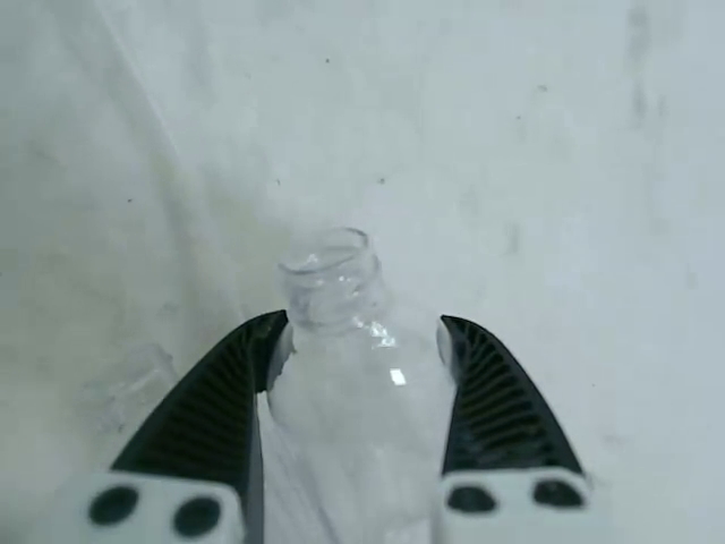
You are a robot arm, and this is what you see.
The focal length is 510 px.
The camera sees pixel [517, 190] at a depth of 17 centimeters.
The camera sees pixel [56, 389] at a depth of 15 centimeters.
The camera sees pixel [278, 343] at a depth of 13 centimeters.
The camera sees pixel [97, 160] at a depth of 14 centimeters.
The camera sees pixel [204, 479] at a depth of 8 centimeters.
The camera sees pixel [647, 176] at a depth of 18 centimeters.
